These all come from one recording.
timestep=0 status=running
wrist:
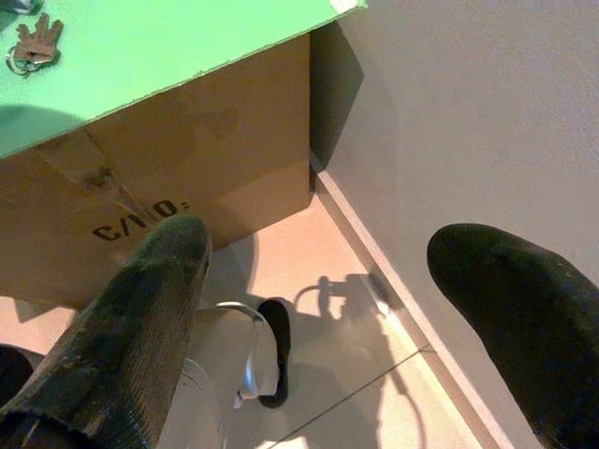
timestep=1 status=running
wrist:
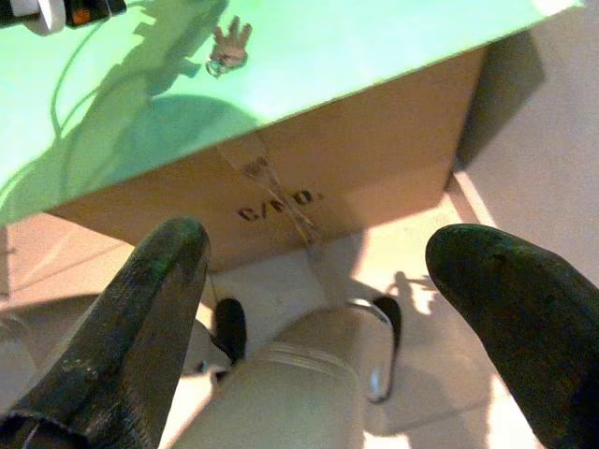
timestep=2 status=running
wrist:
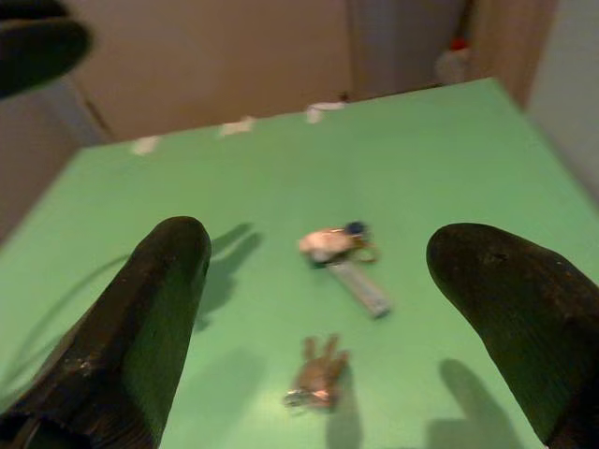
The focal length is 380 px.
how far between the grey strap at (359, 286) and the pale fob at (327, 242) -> Around 1.8 inches.
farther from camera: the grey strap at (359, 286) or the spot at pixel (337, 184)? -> The spot at pixel (337, 184), by depth.
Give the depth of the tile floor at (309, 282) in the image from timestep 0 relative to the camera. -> 30.1 inches or so.
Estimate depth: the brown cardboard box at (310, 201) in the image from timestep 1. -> I'd say 21.9 inches.
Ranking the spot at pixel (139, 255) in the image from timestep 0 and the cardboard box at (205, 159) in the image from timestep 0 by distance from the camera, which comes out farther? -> It would be the cardboard box at (205, 159) in the image from timestep 0.
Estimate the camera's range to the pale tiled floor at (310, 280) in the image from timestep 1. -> The pale tiled floor at (310, 280) in the image from timestep 1 sits about 31.1 inches away.
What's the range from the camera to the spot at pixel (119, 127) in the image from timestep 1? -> 13.4 inches or so.
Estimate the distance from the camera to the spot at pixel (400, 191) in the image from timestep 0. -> The camera is 19.7 inches from the spot at pixel (400, 191) in the image from timestep 0.
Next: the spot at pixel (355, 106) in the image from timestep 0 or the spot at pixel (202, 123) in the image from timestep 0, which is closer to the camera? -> The nearer one is the spot at pixel (202, 123) in the image from timestep 0.
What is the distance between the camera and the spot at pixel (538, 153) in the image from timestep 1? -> Its depth is about 17.2 inches.
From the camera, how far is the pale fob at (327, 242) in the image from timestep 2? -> Roughly 13.1 inches.
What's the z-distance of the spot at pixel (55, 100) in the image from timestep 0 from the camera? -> 11.2 inches.
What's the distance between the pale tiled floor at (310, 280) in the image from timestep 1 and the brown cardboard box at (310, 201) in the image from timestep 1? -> The distance is about 10.9 inches.
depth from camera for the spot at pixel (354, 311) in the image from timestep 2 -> Around 11.9 inches.
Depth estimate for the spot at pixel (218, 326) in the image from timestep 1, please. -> Its depth is about 29.4 inches.
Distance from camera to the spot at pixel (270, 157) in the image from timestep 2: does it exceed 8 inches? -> yes
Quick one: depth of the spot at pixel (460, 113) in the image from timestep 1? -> Close to 17.0 inches.
